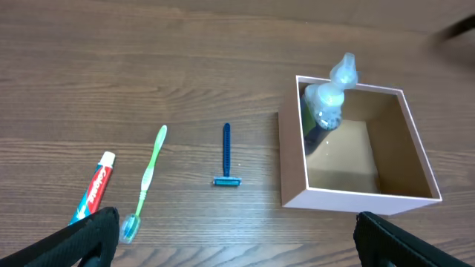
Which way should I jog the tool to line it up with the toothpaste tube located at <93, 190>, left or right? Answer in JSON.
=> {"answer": "left"}
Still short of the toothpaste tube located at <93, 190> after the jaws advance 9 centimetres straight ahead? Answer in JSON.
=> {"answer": true}
